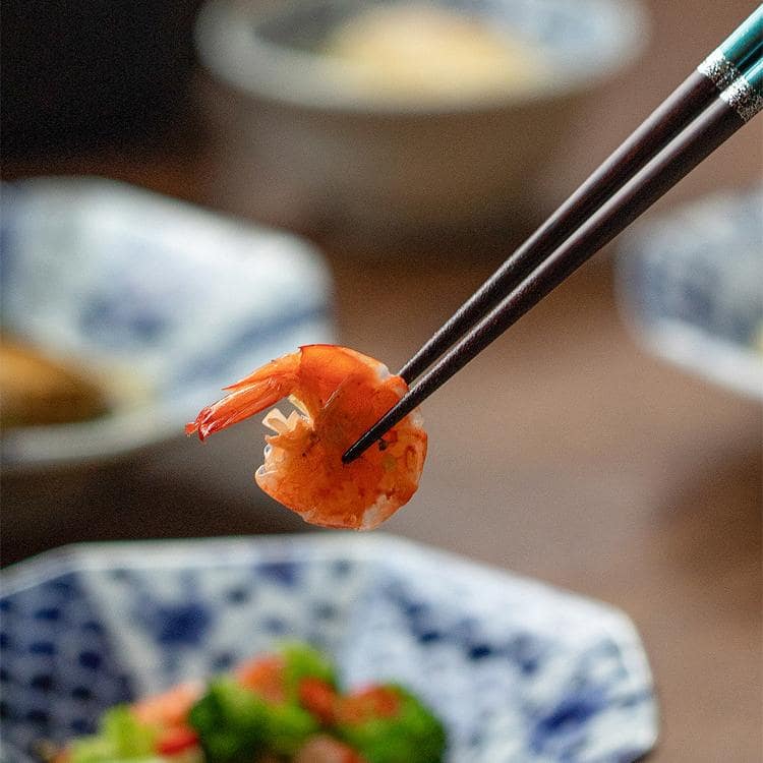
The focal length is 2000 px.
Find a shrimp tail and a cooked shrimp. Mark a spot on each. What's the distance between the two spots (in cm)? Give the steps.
Shrimp tail: pixel (248, 397), depth ~ 41.3 cm
Cooked shrimp: pixel (326, 434), depth ~ 42.2 cm
Difference in the image plane ~ 1.8 cm
Depth difference = 42.2 - 41.3 = 0.9 cm
Distance = sqrt(difference in the image plane**2 + depth difference**2) = sqrt(1.8**2 + 0.9**2) = 2.0 cm
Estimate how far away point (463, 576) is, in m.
0.54
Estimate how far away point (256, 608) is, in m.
0.54
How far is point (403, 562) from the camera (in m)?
0.55
